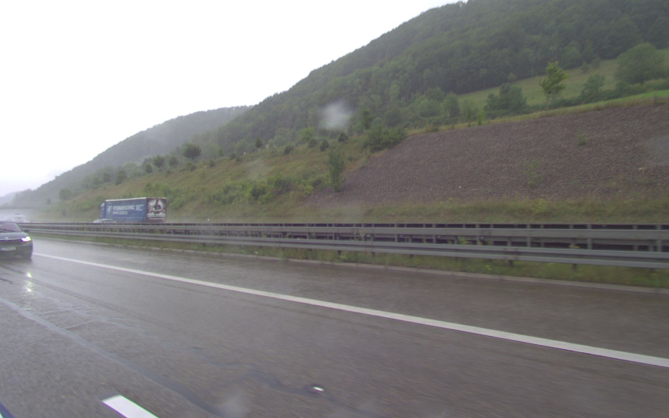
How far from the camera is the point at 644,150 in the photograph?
34129mm

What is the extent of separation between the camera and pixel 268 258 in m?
14.8

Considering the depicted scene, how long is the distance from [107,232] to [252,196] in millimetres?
31533

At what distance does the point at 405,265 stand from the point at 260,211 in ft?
137

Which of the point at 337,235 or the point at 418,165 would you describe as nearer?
the point at 337,235

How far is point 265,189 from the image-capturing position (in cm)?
5596

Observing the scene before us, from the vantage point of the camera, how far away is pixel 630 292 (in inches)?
325

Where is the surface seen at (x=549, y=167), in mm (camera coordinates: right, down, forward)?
(19058, -3535, 36615)

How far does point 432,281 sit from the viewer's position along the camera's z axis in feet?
35.4

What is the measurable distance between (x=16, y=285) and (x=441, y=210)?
31161mm

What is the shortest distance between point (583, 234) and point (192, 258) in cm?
1282

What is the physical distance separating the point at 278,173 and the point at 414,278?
58.5 metres

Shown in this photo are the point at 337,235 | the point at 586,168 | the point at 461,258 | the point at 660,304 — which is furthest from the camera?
the point at 586,168

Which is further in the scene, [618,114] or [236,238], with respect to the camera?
[618,114]

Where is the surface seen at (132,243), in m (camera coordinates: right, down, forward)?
(-11.54, 1.92, 22.12)

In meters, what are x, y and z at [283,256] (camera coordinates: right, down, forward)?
(-1.85, 1.66, 14.19)

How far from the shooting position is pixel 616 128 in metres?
39.7

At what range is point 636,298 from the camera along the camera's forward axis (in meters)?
8.28

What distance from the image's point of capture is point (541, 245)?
10.8 meters

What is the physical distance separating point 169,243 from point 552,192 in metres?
28.8

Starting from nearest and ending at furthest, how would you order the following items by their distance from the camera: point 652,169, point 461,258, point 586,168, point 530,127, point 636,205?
point 461,258
point 636,205
point 652,169
point 586,168
point 530,127

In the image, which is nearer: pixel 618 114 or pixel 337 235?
pixel 337 235

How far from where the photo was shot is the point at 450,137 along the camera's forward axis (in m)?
53.7
